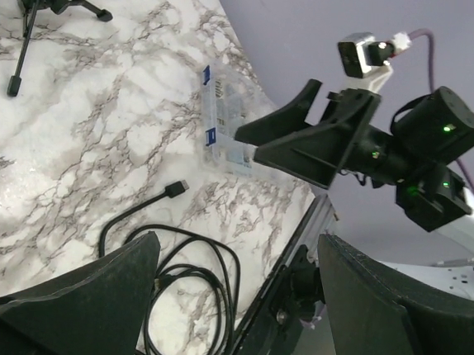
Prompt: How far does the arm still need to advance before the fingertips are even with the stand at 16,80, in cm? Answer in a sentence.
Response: Depth-wise, along the approach, the stand at 16,80 lies in front of the fingers by 23.7 cm.

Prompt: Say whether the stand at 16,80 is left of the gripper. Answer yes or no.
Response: yes

